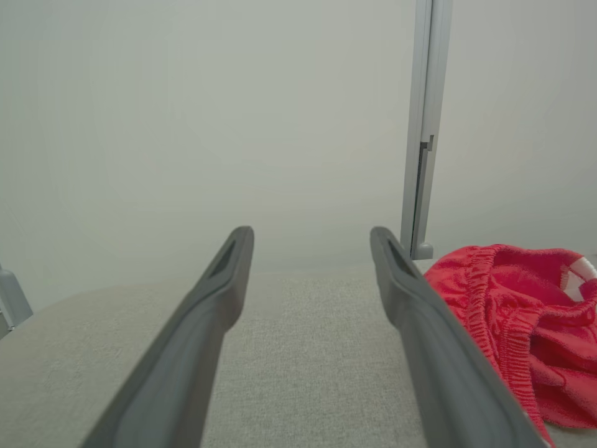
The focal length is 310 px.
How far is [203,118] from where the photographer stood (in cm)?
62.0

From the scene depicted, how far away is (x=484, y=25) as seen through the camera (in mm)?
541

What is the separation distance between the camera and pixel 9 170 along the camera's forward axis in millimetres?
663

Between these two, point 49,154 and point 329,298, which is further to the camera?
point 49,154

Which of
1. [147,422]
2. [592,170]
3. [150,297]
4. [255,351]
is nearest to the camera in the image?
[147,422]

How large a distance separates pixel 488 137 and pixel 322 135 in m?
0.364

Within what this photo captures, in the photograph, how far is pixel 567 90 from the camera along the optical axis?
581mm

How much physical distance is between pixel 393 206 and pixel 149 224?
56.1 cm

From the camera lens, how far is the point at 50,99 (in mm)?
604

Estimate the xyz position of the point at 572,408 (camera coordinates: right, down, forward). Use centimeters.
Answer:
(19.0, 12.9, 19.2)

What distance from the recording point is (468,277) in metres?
0.227

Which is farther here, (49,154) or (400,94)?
(49,154)

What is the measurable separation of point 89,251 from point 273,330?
24.67 inches

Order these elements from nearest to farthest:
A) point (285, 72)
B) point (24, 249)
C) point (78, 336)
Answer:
point (78, 336), point (285, 72), point (24, 249)

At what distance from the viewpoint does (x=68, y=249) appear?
742 mm

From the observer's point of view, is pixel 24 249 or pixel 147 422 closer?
pixel 147 422

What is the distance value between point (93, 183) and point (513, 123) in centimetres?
91.5

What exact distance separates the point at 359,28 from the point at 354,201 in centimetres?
34.7

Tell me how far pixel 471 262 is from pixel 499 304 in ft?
0.124

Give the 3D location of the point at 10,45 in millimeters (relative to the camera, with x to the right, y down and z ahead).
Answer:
(-537, -332, 564)

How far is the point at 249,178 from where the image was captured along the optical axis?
26.31 inches

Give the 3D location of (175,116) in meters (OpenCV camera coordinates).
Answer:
(-0.244, -0.215, 0.617)

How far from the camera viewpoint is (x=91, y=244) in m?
0.737
